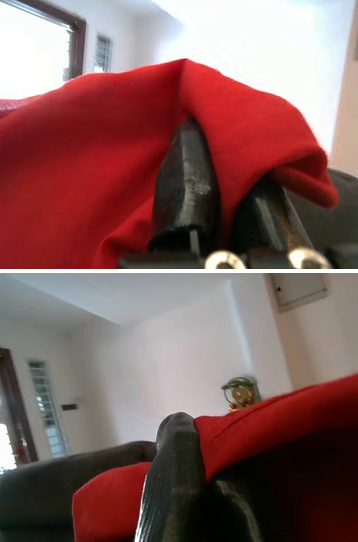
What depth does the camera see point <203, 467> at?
6.1 centimetres
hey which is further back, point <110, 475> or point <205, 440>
point <110, 475>
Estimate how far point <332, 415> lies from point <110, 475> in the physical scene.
8.5 centimetres
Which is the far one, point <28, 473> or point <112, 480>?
point <28, 473>
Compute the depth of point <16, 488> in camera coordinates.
83.3 centimetres
